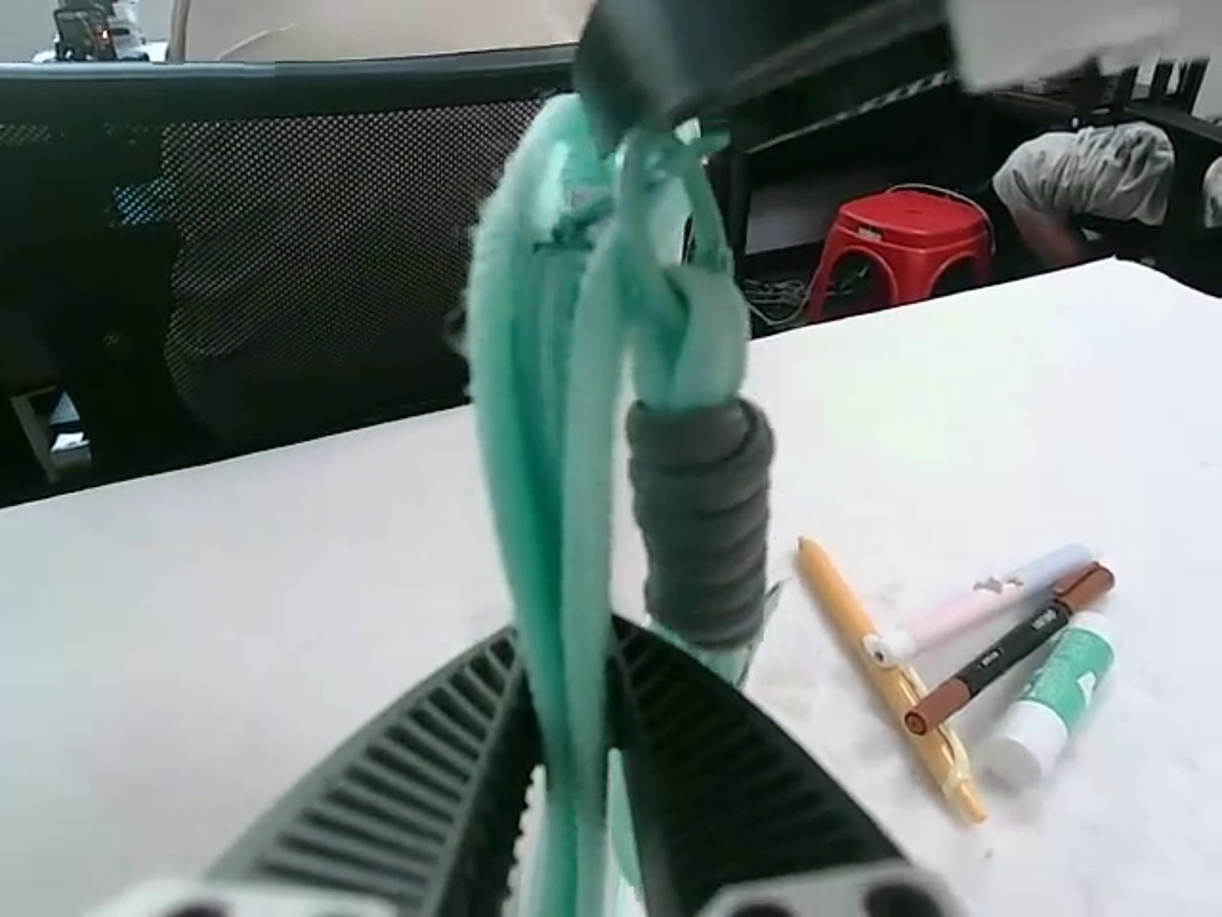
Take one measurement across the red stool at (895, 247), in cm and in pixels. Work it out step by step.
Actual span ≈ 36.4 cm
Edges: (820, 262), (989, 229)
Span in the image = sqrt((989 - 820)^2 + (262 - 229)^2) = 172 px
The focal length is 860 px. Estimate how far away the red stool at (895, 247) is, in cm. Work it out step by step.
Distance from the camera = focal length * actual span / span in the image = 860 * 36.4 / 172 = 182.0 cm
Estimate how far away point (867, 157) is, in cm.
228.3
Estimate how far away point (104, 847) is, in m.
0.27
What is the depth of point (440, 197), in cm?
60.1
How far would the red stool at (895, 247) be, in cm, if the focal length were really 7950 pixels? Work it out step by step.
Distance from the camera = focal length * actual span / span in the image = 7950 * 36.4 / 172 = 1682.4 cm
